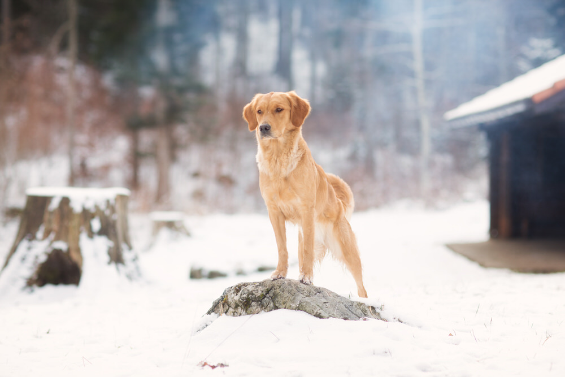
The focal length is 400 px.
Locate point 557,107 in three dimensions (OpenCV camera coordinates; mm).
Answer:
(4054, -1200, 5848)

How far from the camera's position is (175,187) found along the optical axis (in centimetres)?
1775

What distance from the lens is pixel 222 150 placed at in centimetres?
1958

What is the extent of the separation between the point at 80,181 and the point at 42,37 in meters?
6.40

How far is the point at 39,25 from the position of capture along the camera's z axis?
17.2m

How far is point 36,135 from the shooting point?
48.6ft

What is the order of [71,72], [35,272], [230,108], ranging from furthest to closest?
[230,108] > [71,72] > [35,272]

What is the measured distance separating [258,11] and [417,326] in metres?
29.3

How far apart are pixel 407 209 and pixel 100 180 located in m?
13.0

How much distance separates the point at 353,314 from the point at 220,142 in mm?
17573

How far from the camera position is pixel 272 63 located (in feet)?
94.5

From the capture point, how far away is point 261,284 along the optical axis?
9.91ft

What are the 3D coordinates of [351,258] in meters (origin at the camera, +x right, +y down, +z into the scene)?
(0.56, 0.57, 3.26)

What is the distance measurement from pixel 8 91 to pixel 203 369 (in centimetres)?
1519

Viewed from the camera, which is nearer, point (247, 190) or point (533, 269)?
point (533, 269)

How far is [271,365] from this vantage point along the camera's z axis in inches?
90.0

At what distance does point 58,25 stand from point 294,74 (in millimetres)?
14820

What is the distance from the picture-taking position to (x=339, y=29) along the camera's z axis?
21.3 meters

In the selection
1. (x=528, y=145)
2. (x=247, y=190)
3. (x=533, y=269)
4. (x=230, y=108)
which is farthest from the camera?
(x=230, y=108)

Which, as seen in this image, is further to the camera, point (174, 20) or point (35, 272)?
point (174, 20)

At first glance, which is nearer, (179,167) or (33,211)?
(33,211)

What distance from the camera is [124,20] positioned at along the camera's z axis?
15.2 meters

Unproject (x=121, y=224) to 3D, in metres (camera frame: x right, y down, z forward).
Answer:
(-2.22, 0.50, 5.45)
